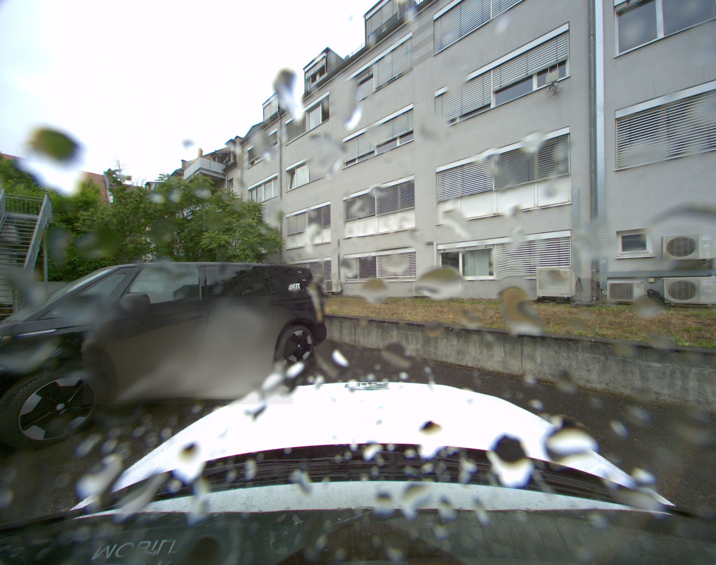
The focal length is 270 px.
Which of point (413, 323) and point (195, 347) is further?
point (413, 323)

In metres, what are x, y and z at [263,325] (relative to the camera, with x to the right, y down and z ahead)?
(-1.60, 0.70, 4.31)

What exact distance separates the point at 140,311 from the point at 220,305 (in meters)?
0.91

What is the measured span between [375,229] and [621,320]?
971 centimetres

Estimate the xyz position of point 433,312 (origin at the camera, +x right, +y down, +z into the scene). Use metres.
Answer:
(1.73, 0.76, 6.60)

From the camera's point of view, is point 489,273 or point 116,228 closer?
point 489,273

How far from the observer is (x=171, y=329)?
3457 mm

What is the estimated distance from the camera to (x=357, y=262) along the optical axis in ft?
44.7

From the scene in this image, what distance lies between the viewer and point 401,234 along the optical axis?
1184cm

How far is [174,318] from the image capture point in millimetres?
3487

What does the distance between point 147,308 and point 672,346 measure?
6.21 metres

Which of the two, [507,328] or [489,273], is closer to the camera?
[507,328]

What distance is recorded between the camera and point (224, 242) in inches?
510

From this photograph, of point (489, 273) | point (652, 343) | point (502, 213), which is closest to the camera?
point (652, 343)

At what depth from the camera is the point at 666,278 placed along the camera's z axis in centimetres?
643

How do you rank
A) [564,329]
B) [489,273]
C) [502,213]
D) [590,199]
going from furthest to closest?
[489,273] > [502,213] > [590,199] > [564,329]

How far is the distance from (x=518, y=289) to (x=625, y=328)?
5086 millimetres

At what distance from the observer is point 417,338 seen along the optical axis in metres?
5.30

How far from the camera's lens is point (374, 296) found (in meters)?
12.5

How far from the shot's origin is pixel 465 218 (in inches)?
400

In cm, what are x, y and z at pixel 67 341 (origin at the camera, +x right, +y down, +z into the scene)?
(-304, 62, 275)

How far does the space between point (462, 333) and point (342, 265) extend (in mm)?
10114

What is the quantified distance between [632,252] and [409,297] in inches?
265
